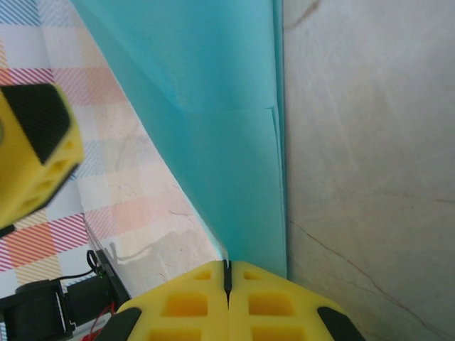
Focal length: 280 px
* **jaw alignment to the turquoise paper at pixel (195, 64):** Left 12 mm, then up 63 mm
